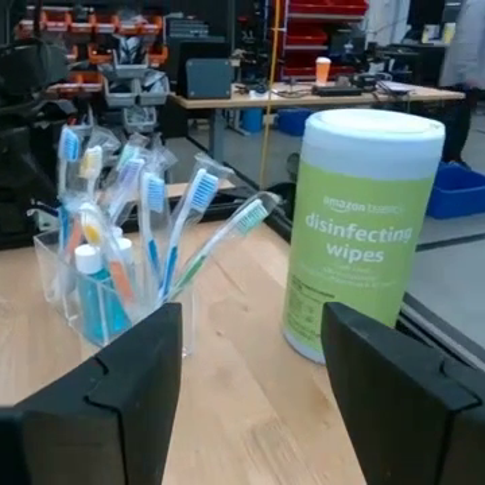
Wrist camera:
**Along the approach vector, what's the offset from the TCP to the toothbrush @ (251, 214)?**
23.3 cm.

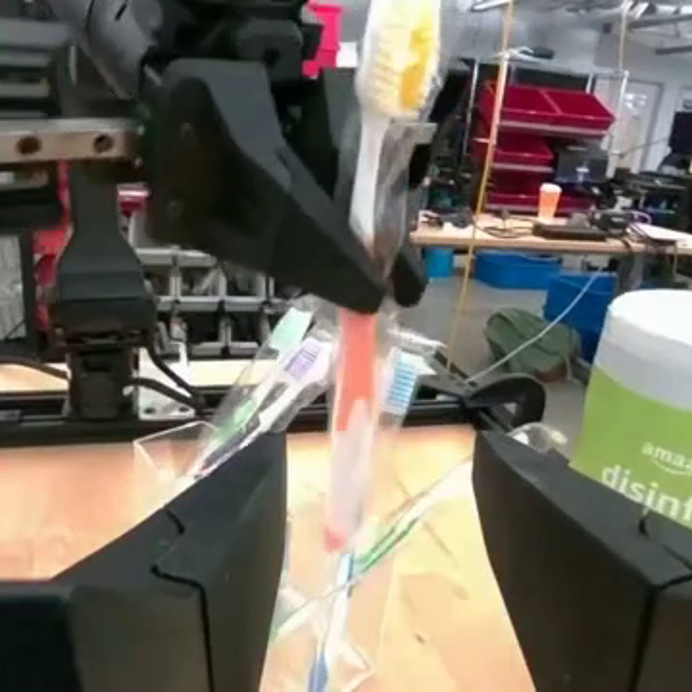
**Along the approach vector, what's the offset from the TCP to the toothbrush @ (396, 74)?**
5.0 cm.

